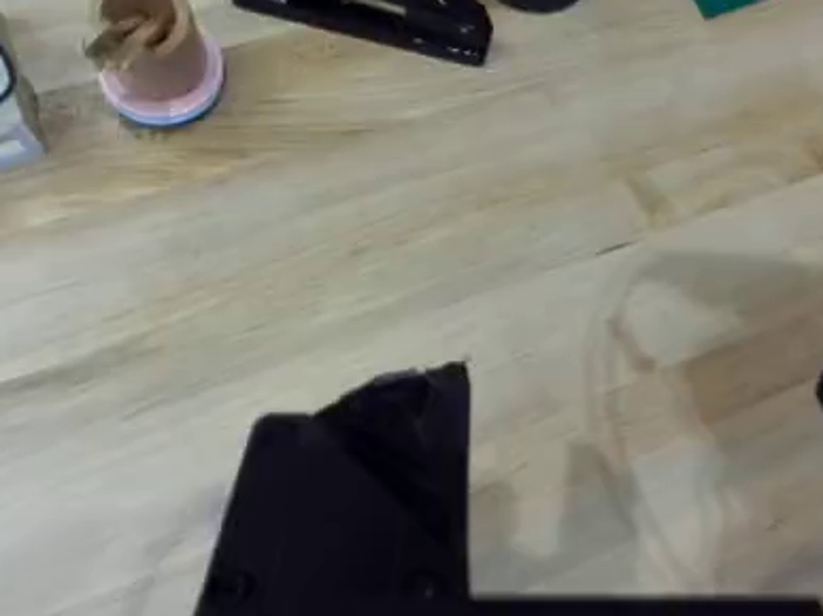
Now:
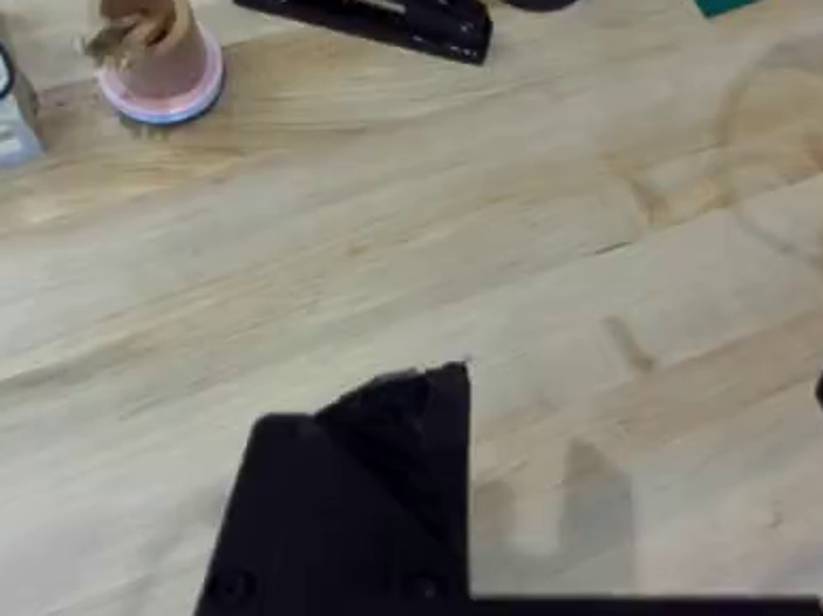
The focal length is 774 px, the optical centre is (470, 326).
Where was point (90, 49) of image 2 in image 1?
[91, 52]
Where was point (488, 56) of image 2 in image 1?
[488, 57]
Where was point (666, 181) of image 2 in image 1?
[667, 182]
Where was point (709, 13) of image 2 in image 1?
[708, 14]
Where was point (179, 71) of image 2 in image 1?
[180, 73]
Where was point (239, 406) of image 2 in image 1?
[240, 407]
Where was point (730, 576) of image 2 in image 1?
[731, 577]
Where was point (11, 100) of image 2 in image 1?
[12, 103]
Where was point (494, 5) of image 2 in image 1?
[493, 6]
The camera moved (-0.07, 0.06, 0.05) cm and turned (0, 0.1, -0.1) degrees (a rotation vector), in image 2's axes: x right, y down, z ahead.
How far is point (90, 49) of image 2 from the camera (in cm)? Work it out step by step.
Match in image 1: (91, 52)
Lens distortion: small
With the camera's turn undone = (91, 52) rotated by (0, -0.1, 0.1) degrees = (90, 51)
Parallax in y = 51 − 49 = 2 px, too small to triangulate
Estimated depth ≈ 44.2 cm
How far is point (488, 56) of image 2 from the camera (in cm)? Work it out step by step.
Match in image 1: (488, 57)
Lens distortion: small
With the camera's turn undone = (488, 57) rotated by (0, -0.1, 0.1) degrees = (487, 57)
Parallax in x = 487 − 488 = -1 px, too small to triangulate
Estimated depth ≈ 57.0 cm
